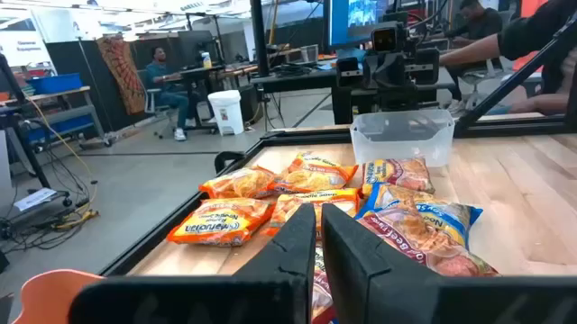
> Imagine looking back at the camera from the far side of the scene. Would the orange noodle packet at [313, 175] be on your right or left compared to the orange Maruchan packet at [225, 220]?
left
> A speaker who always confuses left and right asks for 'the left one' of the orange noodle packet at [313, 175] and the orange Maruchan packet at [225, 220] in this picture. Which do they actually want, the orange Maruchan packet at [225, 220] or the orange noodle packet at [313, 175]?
the orange noodle packet
